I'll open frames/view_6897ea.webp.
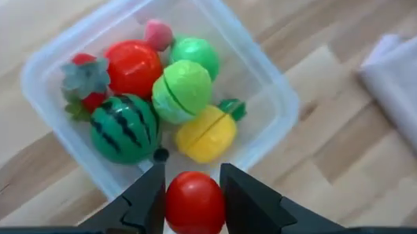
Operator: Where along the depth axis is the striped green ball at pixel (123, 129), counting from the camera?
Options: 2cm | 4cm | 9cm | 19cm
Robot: 19cm
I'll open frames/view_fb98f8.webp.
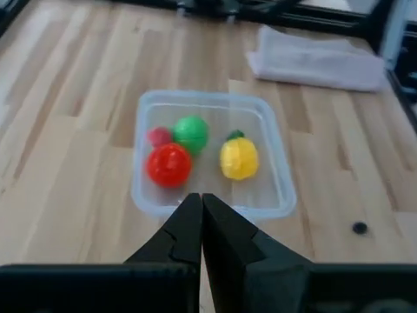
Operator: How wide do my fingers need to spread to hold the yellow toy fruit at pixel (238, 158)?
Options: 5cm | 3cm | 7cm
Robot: 5cm
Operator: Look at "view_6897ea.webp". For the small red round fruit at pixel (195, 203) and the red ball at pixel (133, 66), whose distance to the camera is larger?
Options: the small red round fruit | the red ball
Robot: the red ball
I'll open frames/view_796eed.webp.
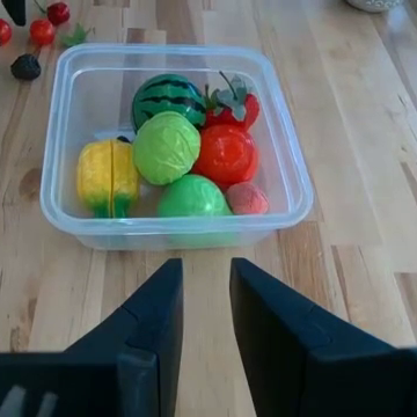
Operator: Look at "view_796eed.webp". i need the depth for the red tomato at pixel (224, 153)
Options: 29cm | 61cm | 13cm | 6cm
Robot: 29cm
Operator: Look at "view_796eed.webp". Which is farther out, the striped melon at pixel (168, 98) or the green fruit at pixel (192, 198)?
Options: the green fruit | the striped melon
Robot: the striped melon
